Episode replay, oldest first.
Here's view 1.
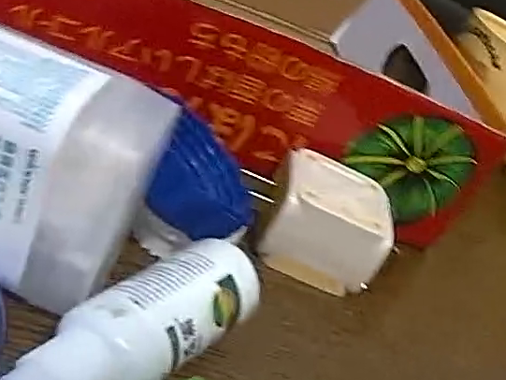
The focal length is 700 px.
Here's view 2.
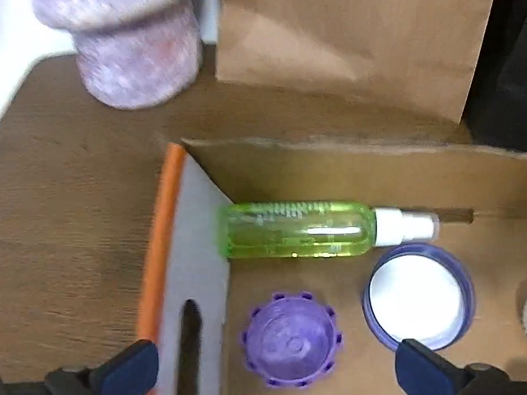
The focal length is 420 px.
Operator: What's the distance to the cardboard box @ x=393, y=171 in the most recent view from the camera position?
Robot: 23.7 cm
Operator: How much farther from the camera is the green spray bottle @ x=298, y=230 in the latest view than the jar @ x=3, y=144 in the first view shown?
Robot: 8.2 cm
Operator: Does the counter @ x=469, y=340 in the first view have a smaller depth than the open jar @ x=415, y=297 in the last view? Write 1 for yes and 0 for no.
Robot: 0
